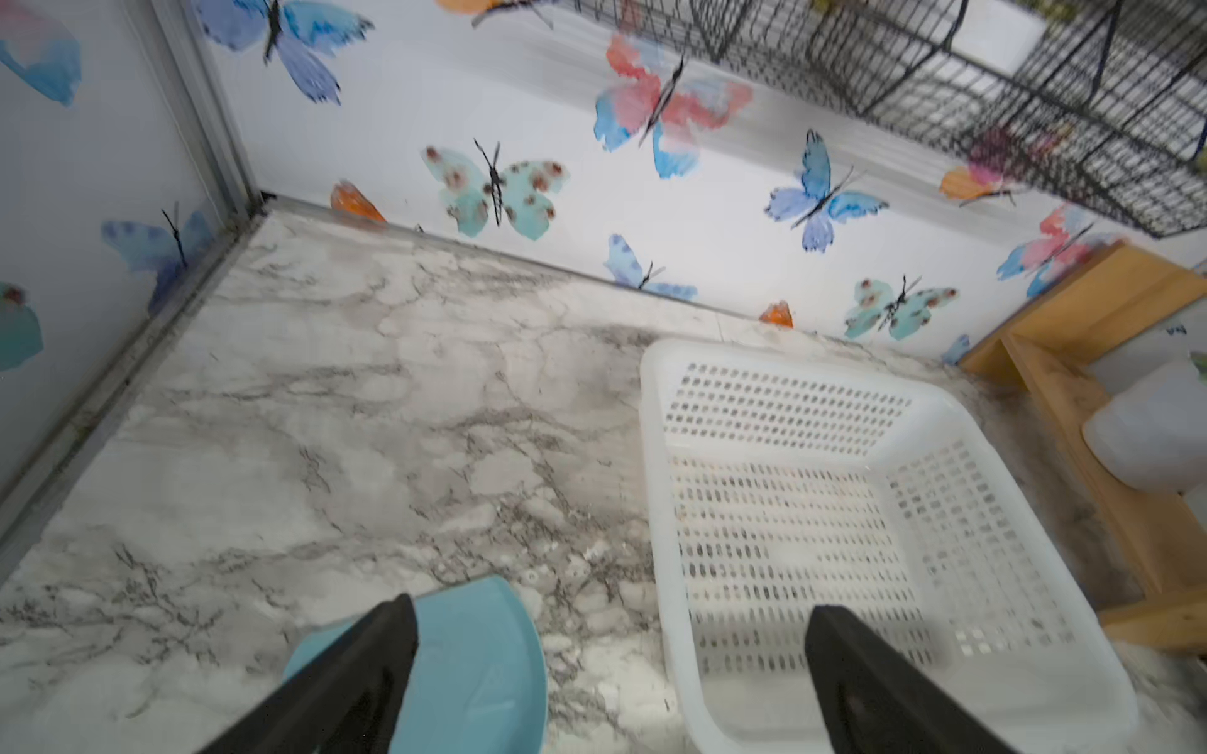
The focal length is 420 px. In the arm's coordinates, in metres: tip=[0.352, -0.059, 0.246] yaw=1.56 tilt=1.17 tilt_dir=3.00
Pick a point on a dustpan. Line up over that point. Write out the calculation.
Dustpan: at (476, 658)
Where the gripper would land: (502, 706)
Offset right in the image ≈ -0.019 m
Offset up in the image ≈ 0.024 m
Image right, in the arm's axes = (cos(yaw), sin(yaw)) = (cos(1.56), sin(1.56)) = (0.011, 1.000)
Image up, in the arm's axes = (-sin(yaw), cos(yaw)) = (-1.000, 0.011)
Move = offset right × image right + offset up × image up = -0.019 × (0.011, 1.000) + 0.024 × (-1.000, 0.011) = (-0.024, -0.019) m
New position = tip + move = (0.352, -0.059) + (-0.024, -0.019) = (0.328, -0.078) m
Length of the move = √((-0.024)² + (-0.019)²) = 0.031 m
Lined up to begin with (within 0.02 m)? 0.031 ≥ 0.02, so no
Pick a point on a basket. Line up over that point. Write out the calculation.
Basket: at (652, 457)
Where the gripper would land: (502, 706)
Offset right in the image ≈ 0.071 m
Offset up in the image ≈ 0.122 m
Image right, in the arm's axes = (cos(yaw), sin(yaw)) = (cos(1.56), sin(1.56)) = (0.011, 1.000)
Image up, in the arm's axes = (-sin(yaw), cos(yaw)) = (-1.000, 0.011)
Move = offset right × image right + offset up × image up = 0.071 × (0.011, 1.000) + 0.122 × (-1.000, 0.011) = (-0.121, 0.072) m
New position = tip + move = (0.352, -0.059) + (-0.121, 0.072) = (0.231, 0.013) m
Length of the move = √((-0.121)² + 0.072²) = 0.141 m
Lined up to begin with (within 0.02 m)? 0.141 ≥ 0.02, so no
